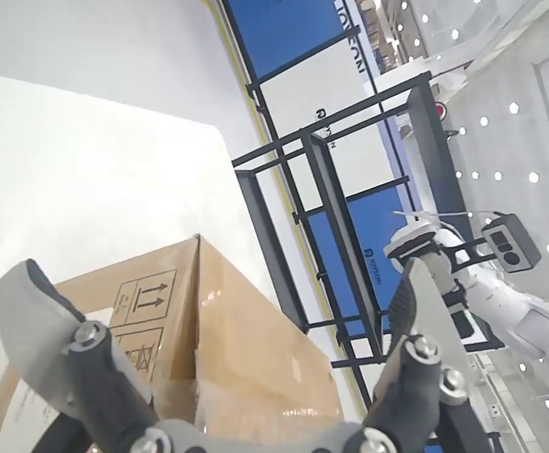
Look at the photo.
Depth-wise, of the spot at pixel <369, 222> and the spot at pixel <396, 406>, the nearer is the spot at pixel <396, 406>.
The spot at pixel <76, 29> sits 1.197 m from the camera.
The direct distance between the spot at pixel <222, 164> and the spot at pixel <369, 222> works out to 2.560 m.
